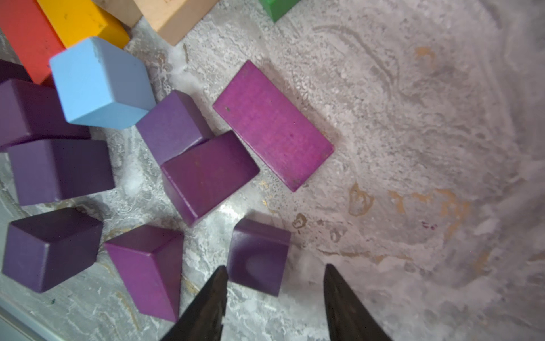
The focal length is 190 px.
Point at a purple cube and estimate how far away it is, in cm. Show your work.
Pixel: (259, 256)
Opposite edges: (229, 249), (285, 263)
Span in pixels = sqrt((285 - 229)^2 + (263 - 249)^2) = 58 px
True span ≈ 3.1 cm
Depth = focal length * true span / span in pixels = 190 * 3.1 / 58 = 10.2 cm
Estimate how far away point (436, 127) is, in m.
0.095
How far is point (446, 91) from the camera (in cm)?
9.3
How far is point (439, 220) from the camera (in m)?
0.099
